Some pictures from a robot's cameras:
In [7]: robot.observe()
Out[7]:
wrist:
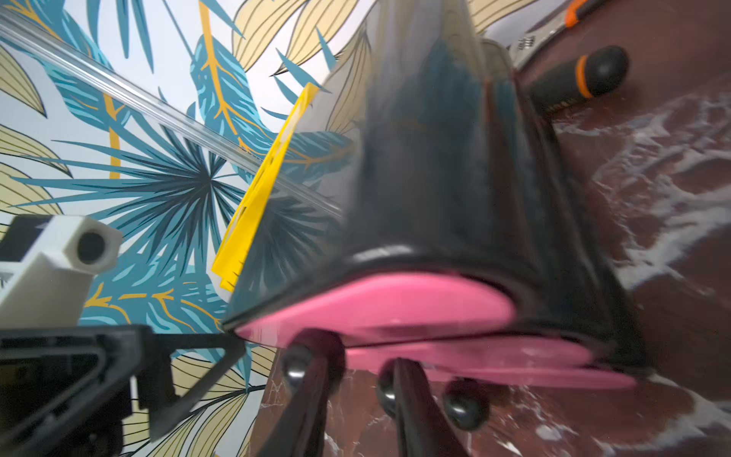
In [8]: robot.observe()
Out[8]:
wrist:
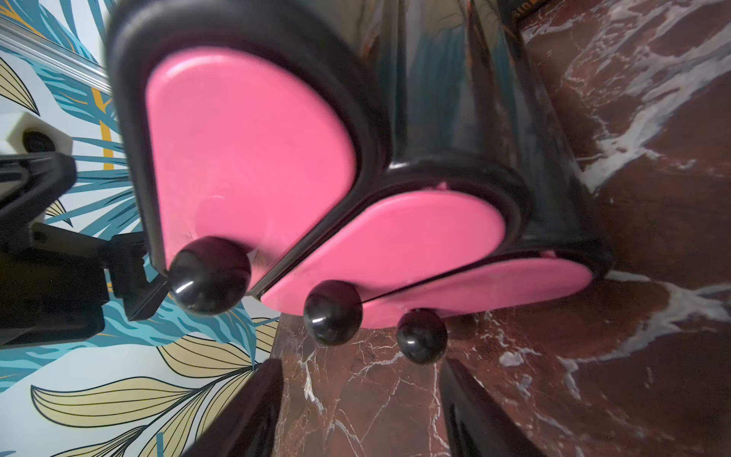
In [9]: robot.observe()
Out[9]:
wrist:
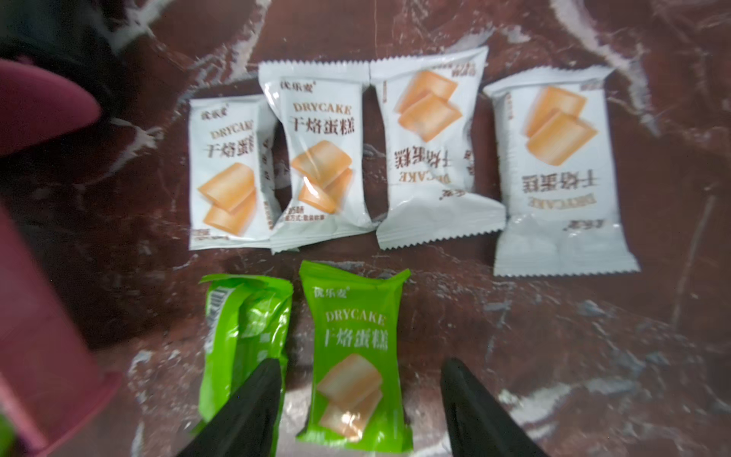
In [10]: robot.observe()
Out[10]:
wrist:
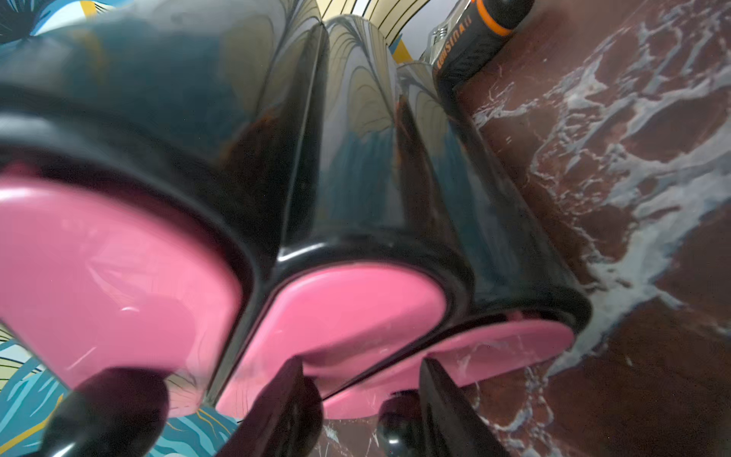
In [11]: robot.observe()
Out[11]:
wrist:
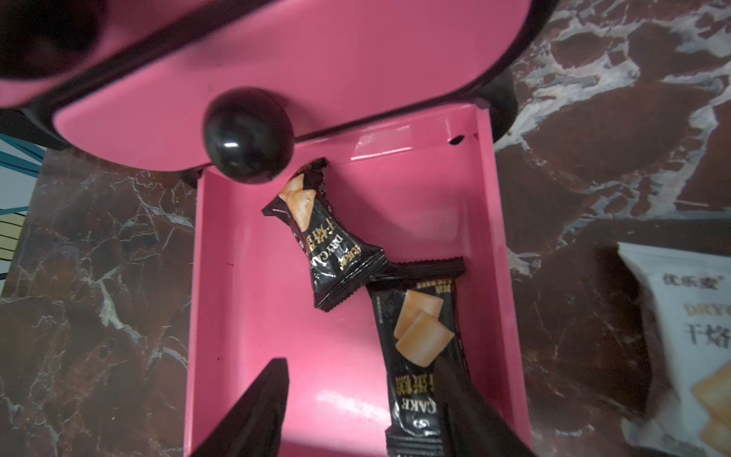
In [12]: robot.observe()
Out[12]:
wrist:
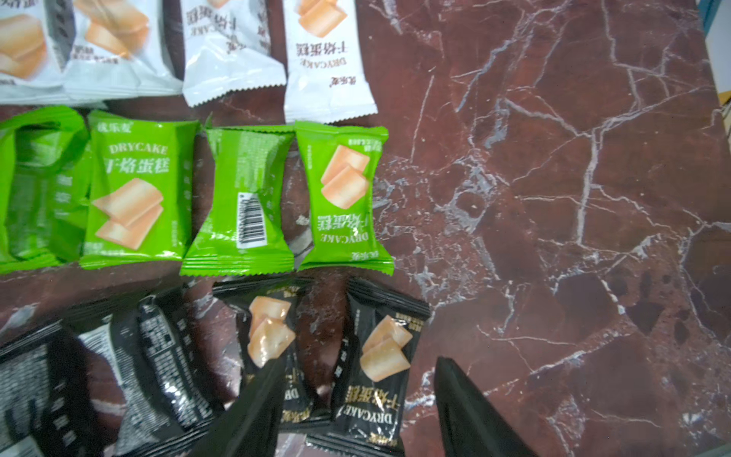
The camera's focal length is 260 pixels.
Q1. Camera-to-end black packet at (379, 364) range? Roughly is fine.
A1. I'd say 14 cm.

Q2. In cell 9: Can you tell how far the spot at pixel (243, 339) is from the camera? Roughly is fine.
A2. 11 cm or so.

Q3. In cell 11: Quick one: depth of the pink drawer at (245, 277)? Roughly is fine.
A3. 18 cm from the camera.

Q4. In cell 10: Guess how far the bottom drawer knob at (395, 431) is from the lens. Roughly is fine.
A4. 12 cm from the camera.

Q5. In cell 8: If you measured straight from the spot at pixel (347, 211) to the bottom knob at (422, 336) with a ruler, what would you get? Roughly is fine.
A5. Looks like 10 cm.

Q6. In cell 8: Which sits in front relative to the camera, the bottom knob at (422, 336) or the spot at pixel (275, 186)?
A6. The spot at pixel (275, 186) is in front.

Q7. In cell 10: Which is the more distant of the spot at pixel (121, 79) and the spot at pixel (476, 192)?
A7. the spot at pixel (476, 192)

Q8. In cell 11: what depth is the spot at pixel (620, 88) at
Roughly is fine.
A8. I'd say 14 cm.

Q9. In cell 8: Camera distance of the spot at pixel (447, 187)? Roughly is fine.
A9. Maybe 7 cm.

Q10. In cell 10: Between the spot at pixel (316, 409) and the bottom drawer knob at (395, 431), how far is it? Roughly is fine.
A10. approx 4 cm

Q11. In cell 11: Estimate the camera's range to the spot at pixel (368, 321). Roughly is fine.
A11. Looks like 15 cm.

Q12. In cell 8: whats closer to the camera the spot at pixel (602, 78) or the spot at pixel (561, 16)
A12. It's the spot at pixel (602, 78).

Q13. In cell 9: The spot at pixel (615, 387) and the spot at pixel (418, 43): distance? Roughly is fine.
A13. Around 18 cm.

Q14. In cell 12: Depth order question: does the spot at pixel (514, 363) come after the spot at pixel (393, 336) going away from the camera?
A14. Yes

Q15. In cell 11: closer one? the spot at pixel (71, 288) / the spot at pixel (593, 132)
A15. The spot at pixel (593, 132).

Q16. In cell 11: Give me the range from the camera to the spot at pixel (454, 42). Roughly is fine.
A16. The depth is 8 cm.

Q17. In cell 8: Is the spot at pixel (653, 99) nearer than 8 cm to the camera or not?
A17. No

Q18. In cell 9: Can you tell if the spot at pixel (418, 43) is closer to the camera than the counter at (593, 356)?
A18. No

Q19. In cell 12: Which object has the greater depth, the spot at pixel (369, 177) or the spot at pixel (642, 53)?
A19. The spot at pixel (642, 53) is the farther one.

